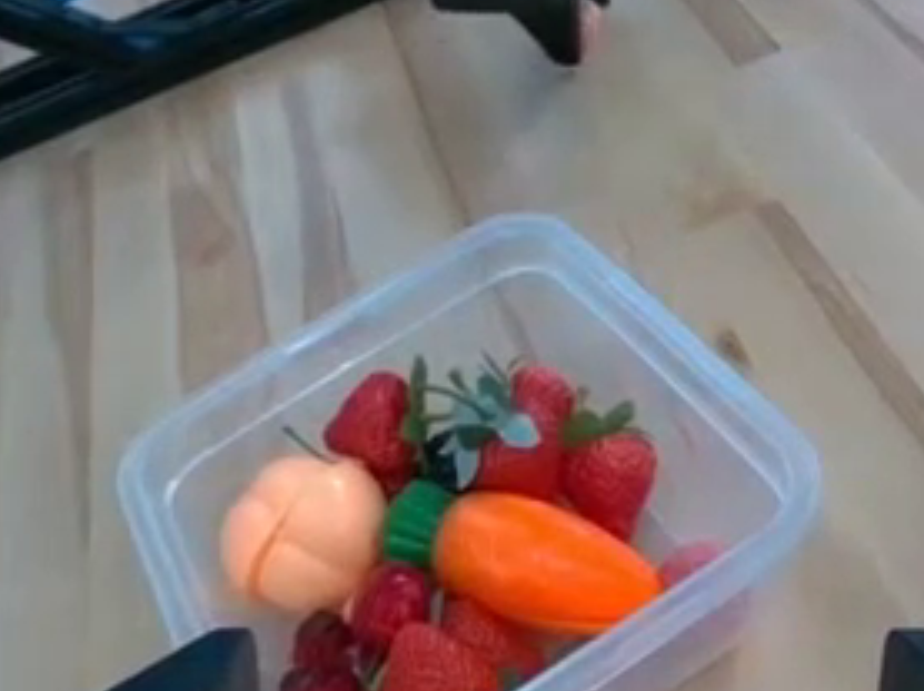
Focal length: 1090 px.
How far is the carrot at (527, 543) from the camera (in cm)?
33.0
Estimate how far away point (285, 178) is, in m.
0.551
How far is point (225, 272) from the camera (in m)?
0.516
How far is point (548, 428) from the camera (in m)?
0.346
